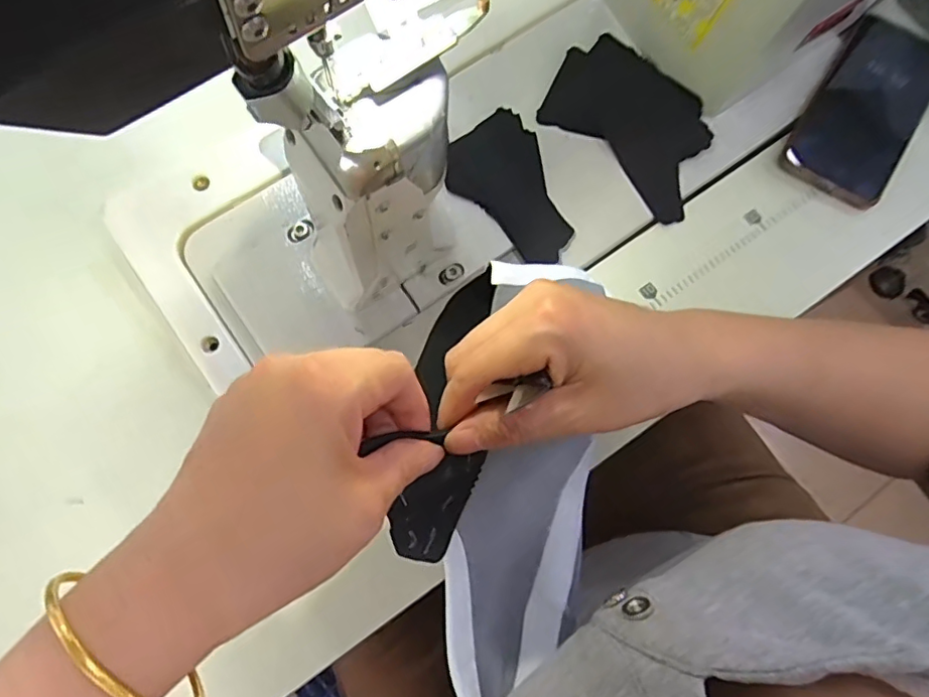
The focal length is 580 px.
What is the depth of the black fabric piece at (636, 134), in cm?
43.3
